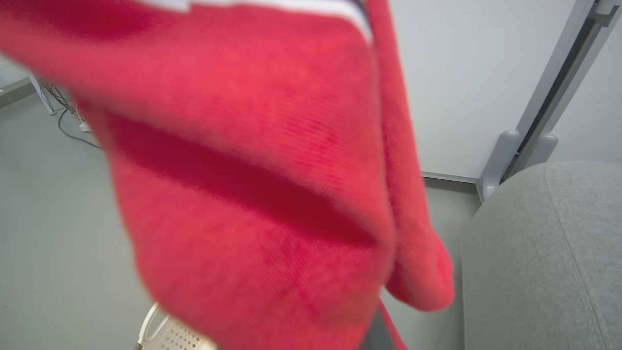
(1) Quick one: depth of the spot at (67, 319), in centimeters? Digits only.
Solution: 54.6
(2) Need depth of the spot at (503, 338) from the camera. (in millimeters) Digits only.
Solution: 268
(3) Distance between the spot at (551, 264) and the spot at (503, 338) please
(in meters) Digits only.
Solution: 0.101
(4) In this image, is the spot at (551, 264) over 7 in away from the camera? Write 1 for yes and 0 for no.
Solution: 1
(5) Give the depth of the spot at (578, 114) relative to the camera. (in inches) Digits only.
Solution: 19.5
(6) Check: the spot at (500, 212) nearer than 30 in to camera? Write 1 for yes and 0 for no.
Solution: 1
